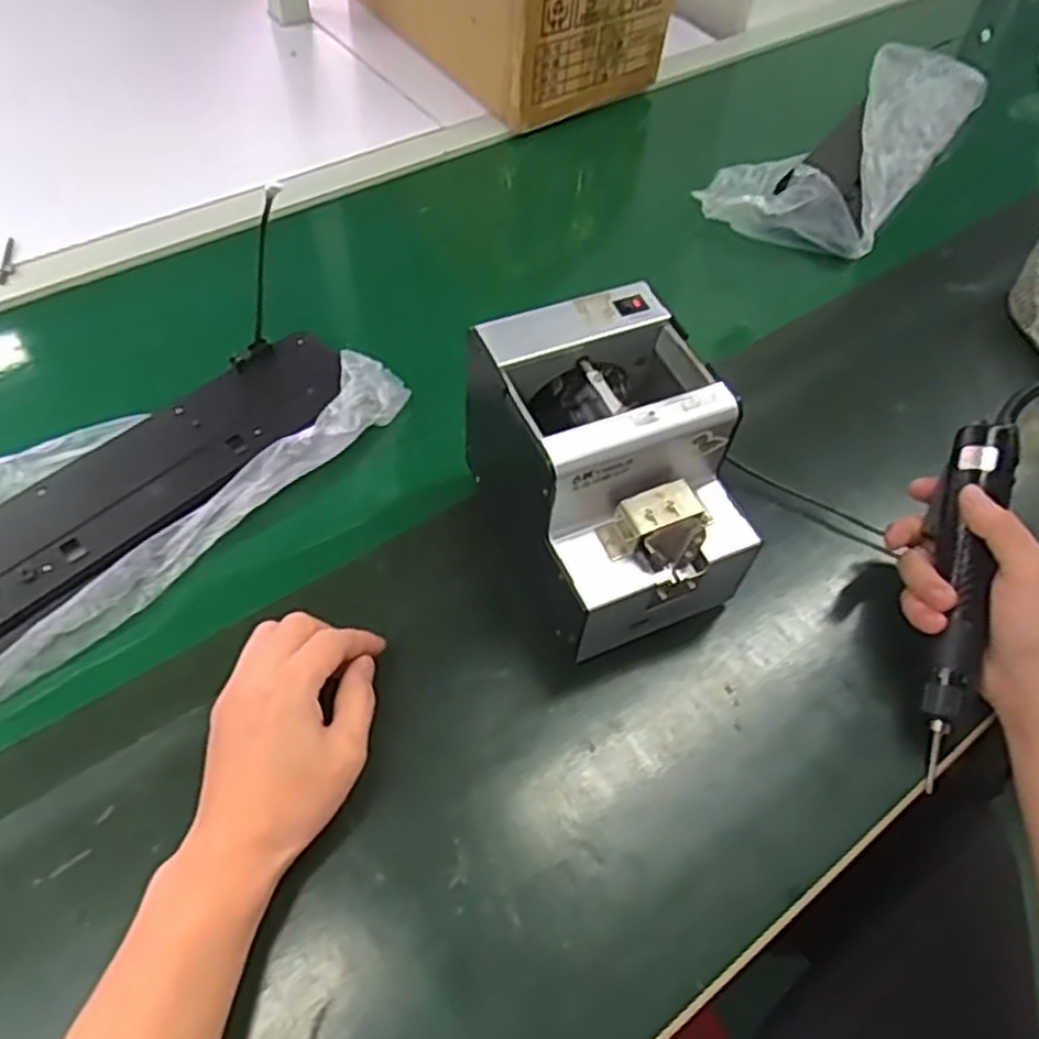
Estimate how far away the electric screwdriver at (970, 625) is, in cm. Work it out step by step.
Opposite edges: (989, 422), (926, 794)
Real size parallel to the image plane ≈ 24.0 cm
Apparent size = sqrt((989 - 926)^2 + (794 - 422)^2) = 377 px
Focal length ≈ 800 px
Distance = focal length * real size / apparent size = 800 * 24.0 / 377 = 50.9 cm
